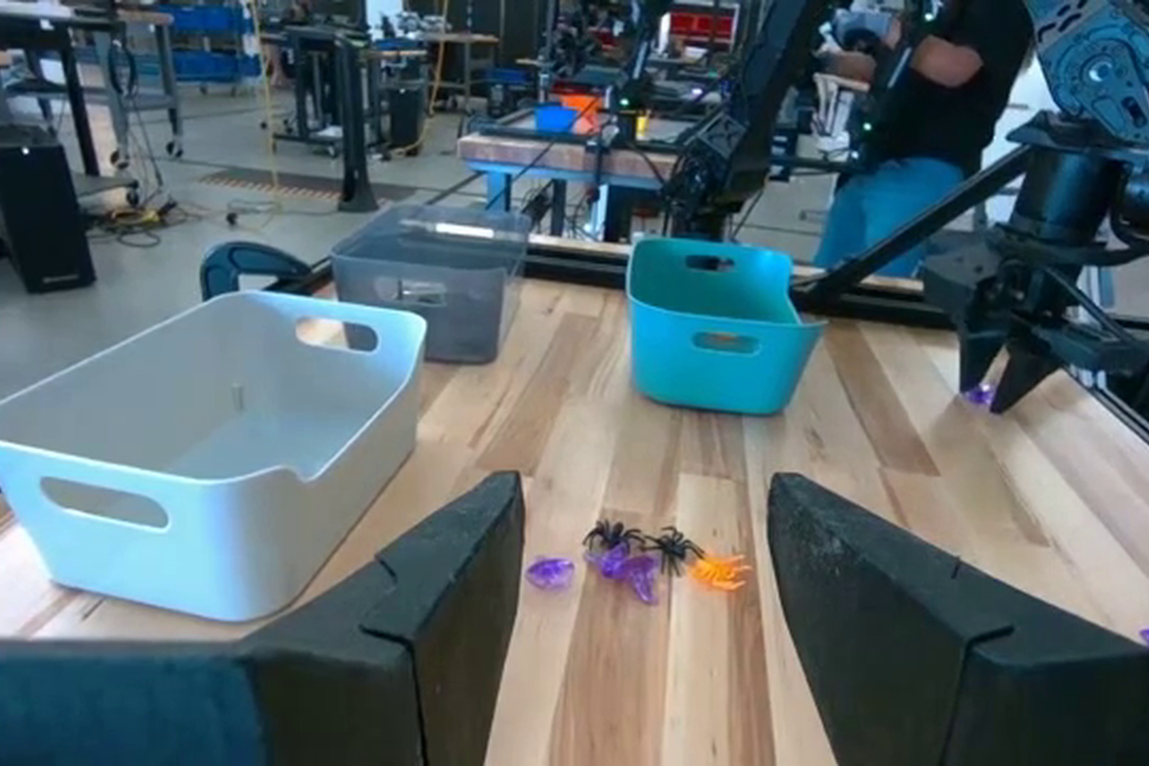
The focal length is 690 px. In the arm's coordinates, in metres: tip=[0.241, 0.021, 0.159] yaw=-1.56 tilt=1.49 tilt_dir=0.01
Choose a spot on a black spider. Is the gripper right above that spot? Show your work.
Black spider: at (673, 543)
Where the gripper would land: below the image
Error right in the image ≈ 0.043 m
Error up in the image ≈ 0.215 m
Image right, in the arm's axes = (cos(yaw), sin(yaw)) = (cos(-1.56), sin(-1.56)) = (0.011, -1.000)
Image up, in the arm's axes = (-sin(yaw), cos(yaw)) = (1.000, 0.011)
Move = error right * image right + error up * image up = 0.043 * (0.011, -1.000) + 0.215 * (1.000, 0.011) = (0.215, -0.041) m
Target = tip + move = (0.241, 0.021) + (0.215, -0.041) = (0.456, -0.020) m
Length of the move = sqrt(0.215^2 + (-0.041)^2) = 0.219 m
Lined up (within 0.02 m)? 0.219 >= 0.02, so no
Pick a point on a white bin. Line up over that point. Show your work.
White bin: at (194, 458)
Where the gripper would land: below the image
Error right in the image ≈ -0.237 m
Error up in the image ≈ 0.259 m
Image right, in the arm's axes = (cos(yaw), sin(yaw)) = (cos(-1.56), sin(-1.56)) = (0.011, -1.000)
Image up, in the arm's axes = (-sin(yaw), cos(yaw)) = (1.000, 0.011)
Move = error right * image right + error up * image up = -0.237 * (0.011, -1.000) + 0.259 * (1.000, 0.011) = (0.256, 0.240) m
Target = tip + move = (0.241, 0.021) + (0.256, 0.240) = (0.497, 0.261) m
Length of the move = sqrt(0.256^2 + 0.240^2) = 0.351 m
Lined up before the move (within 0.02 m)? 0.351 >= 0.02, so no
